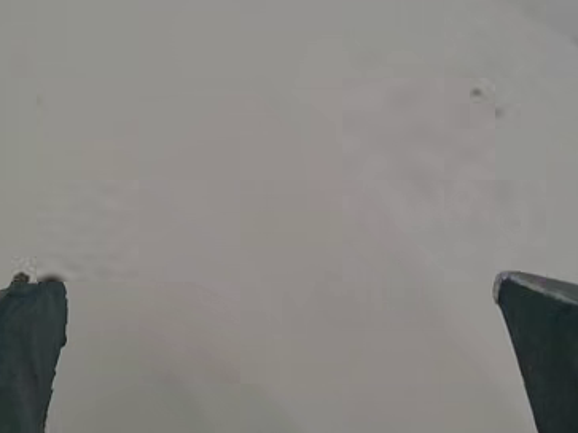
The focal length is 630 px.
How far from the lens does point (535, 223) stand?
0.215 meters

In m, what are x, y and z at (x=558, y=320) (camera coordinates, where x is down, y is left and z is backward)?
(0.014, -0.035, -0.083)

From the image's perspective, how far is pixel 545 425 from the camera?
0.283 feet

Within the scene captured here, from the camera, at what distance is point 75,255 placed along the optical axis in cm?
14.2

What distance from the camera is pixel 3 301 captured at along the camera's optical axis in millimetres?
75

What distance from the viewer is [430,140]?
22.4 centimetres

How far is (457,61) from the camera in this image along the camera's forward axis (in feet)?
0.866

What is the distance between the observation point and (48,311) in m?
0.091

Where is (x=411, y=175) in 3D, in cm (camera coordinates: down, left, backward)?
(-1.3, -4.0, -20.9)

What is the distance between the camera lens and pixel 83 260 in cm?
14.1

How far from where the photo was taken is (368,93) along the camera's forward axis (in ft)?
0.745
